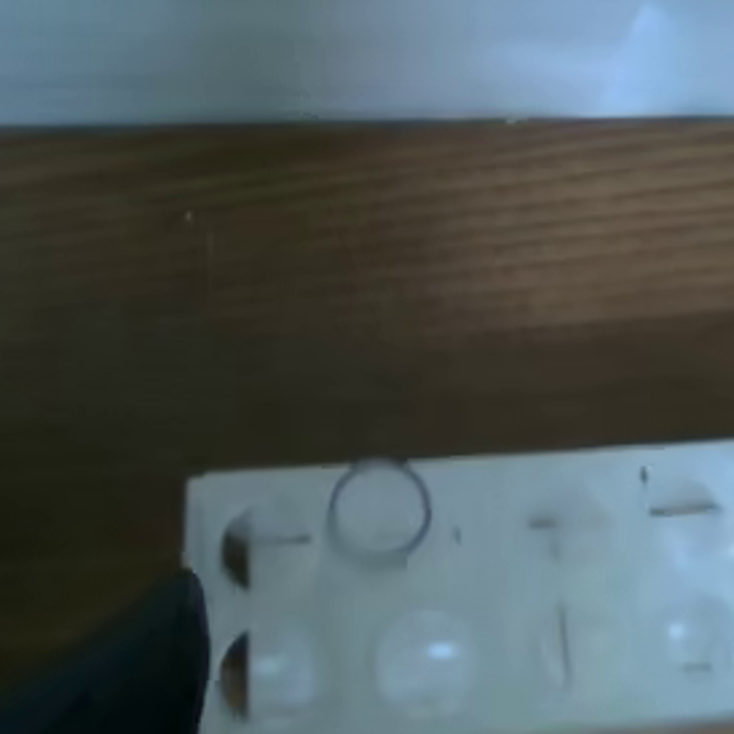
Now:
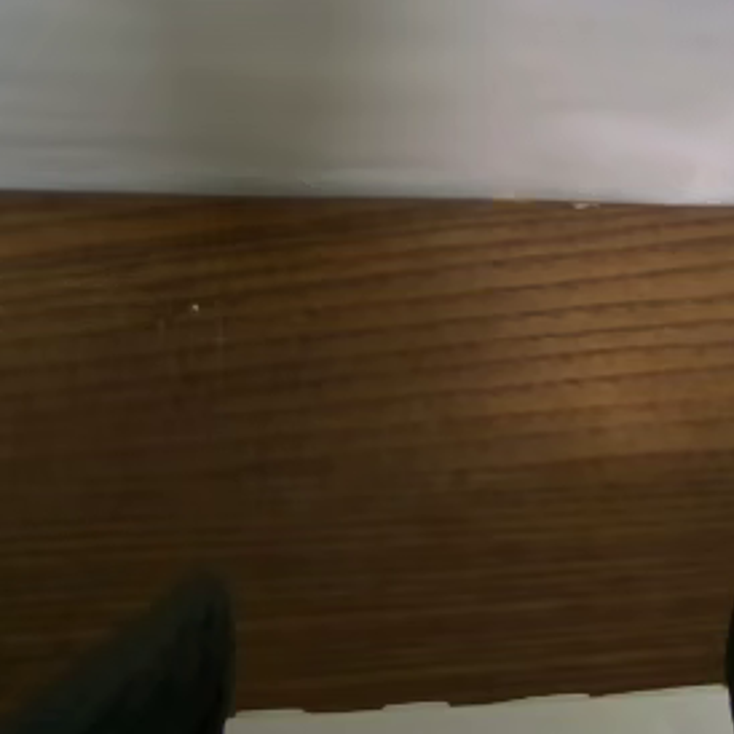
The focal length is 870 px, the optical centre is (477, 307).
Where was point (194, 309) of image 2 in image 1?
[188, 218]
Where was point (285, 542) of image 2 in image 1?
[271, 399]
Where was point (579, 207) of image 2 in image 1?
[510, 123]
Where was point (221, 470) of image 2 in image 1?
[217, 345]
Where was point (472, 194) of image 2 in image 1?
[419, 116]
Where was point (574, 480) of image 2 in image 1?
[504, 346]
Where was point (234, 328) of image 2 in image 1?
[223, 233]
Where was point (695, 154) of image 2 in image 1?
[604, 75]
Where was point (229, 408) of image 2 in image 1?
[222, 297]
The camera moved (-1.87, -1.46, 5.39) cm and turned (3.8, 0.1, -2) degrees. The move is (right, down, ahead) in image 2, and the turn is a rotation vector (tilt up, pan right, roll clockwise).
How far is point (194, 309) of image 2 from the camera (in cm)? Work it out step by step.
In image 1: (188, 218)
Lens distortion: small
With the camera's turn undone = (188, 218) rotated by (-3.8, -0.1, 2) degrees = (190, 266)
Shift in y = 266 - 309 = -43 px
Pixels from centre = 266 - 307 = -41 px
Depth = (focal length * move down - pixels from centre * move ahead) / shift = (870 * (-1.46) - (-41) * 5.39) / (-43) = (-1270.2 - (-220.99)) / (-43) = -1049.21 / (-43) = 24.4 cm
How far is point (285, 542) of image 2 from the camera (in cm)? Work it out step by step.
In image 1: (271, 399)
Lens distortion: small
With the camera's turn undone = (271, 399) rotated by (-3.8, -0.1, 2) degrees = (263, 451)
Shift in y = 451 - 542 = -91 px
Pixels from centre = 451 - 307 = 144 px
Depth = (focal length * move down - pixels from centre * move ahead) / shift = (870 * (-1.46) - 144 * 5.39) / (-91) = (-1270.2 - 776.16) / (-91) = -2046.36 / (-91) = 22.5 cm
